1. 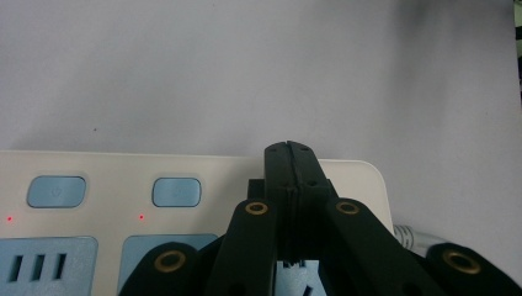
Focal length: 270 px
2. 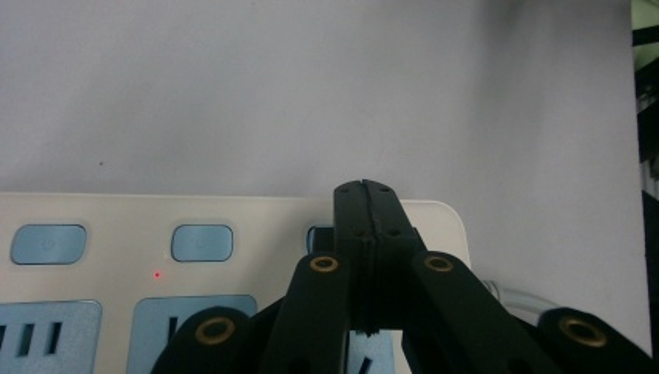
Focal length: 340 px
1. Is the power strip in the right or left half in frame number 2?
Left
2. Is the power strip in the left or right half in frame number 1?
Left
